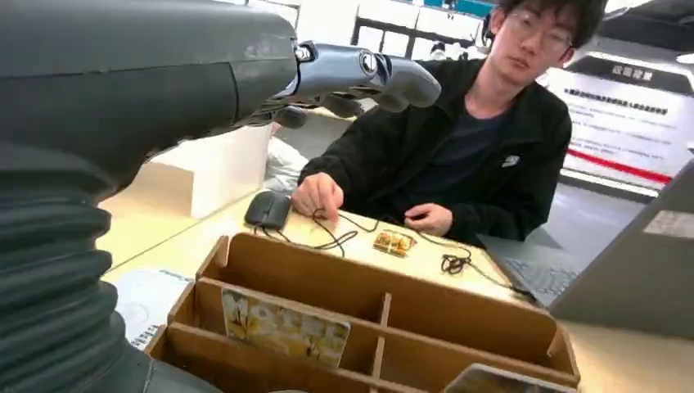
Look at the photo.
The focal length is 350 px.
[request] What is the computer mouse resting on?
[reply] The table
[request] Compared with the box at column 409, row 308, is the spot at column 558, row 160 closer to the camera? (yes/no)
[reply] No.
[request] Can you measure the spot at column 461, row 295 to the box at column 409, row 308? Reply in plain English.
[reply] Around 1.2 inches, point to point.
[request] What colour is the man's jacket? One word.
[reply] Black
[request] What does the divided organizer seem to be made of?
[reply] Wood or brown board
[request] How far is the spot at column 461, row 295 from where the picture was taken? Reply in plain English.
[reply] I'd say 7.6 inches.
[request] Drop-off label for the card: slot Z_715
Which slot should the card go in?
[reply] The card should go in slot Z_715.
[request] which one closer to camera, the spot at column 322, row 276 or the spot at column 651, row 247? Reply in plain English.
[reply] The spot at column 322, row 276 sits closer.
